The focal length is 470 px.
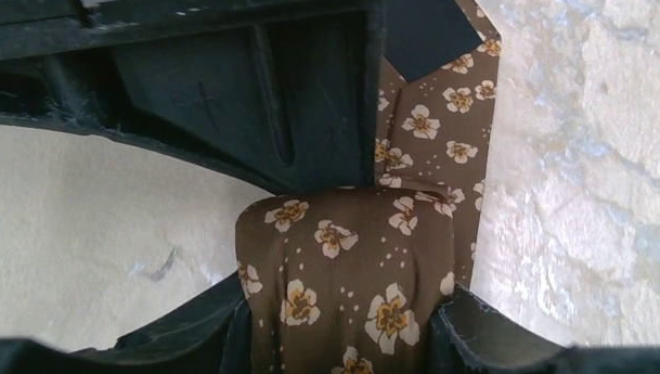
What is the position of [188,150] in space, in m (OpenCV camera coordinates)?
(-0.033, -0.009, 0.113)

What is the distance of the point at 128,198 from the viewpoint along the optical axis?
0.163 metres

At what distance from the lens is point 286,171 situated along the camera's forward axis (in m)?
0.119

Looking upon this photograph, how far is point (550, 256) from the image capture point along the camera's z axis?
156mm

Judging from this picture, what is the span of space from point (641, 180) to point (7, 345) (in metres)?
0.188

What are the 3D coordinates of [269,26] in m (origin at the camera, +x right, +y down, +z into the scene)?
(-0.011, -0.031, 0.090)

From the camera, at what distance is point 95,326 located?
0.500 ft

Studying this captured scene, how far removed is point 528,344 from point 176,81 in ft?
0.274

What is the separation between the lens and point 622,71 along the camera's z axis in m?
0.174

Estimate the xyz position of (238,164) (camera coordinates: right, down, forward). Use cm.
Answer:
(-2.2, -0.6, 11.9)

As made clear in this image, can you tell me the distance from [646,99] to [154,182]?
0.610ft

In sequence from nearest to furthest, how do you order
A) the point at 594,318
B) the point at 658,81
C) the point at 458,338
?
the point at 458,338 → the point at 594,318 → the point at 658,81

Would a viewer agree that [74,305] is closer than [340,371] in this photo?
No

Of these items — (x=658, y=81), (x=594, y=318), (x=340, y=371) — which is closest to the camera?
(x=340, y=371)

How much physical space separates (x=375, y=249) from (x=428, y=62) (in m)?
0.094

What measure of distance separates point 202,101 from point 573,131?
0.444 ft

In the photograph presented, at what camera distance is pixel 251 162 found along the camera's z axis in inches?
4.65

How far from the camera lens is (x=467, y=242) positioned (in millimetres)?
147

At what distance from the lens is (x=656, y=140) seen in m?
0.167

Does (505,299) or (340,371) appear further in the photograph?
(505,299)

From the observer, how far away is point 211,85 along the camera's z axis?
0.101m

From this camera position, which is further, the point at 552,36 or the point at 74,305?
the point at 552,36

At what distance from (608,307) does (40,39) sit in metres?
0.171
